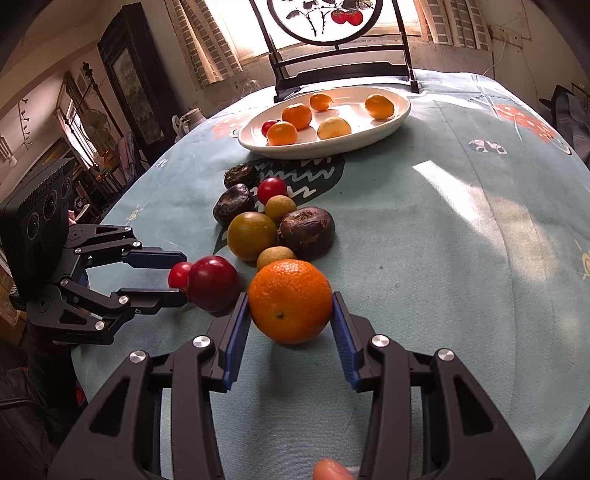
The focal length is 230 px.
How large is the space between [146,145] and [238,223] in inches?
80.70

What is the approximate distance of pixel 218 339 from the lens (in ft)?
0.27

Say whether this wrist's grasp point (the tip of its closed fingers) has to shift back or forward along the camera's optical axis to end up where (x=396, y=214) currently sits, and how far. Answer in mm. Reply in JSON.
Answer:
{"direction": "forward", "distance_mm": 32}

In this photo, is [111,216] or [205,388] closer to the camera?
[205,388]

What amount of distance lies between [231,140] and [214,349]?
408 millimetres

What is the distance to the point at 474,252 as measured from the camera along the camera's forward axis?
11.4cm

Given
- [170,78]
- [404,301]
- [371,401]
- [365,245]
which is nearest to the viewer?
[371,401]

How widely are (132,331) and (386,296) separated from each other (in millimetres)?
217

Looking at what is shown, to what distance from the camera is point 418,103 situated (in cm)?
29.9

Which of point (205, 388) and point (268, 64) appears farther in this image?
point (268, 64)

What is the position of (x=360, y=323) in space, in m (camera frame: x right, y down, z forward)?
(0.030, 0.036, 0.091)

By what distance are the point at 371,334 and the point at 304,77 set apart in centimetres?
62.7

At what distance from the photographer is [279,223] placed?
0.19 meters

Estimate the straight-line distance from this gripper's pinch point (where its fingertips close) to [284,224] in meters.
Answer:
0.06

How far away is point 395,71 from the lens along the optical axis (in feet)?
1.29

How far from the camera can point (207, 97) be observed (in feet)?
4.18

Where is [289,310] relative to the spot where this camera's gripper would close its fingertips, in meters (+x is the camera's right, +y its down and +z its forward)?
(-0.002, -0.005, -0.031)

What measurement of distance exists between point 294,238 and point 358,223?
54mm

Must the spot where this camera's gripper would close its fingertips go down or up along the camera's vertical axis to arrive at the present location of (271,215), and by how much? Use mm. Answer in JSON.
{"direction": "up", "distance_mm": 58}

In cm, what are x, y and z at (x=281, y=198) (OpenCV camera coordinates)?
(-0.9, -3.6, 18.8)

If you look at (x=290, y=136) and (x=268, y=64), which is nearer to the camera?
(x=290, y=136)

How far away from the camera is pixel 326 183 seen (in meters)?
0.22

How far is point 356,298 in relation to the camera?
13.1 cm

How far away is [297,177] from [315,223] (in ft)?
0.35

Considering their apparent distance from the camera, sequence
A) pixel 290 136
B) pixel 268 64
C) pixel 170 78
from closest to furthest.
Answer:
1. pixel 290 136
2. pixel 268 64
3. pixel 170 78

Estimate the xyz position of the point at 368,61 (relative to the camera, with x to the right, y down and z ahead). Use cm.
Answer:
(37.8, -88.6, 81.1)

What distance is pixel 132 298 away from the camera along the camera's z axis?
131mm
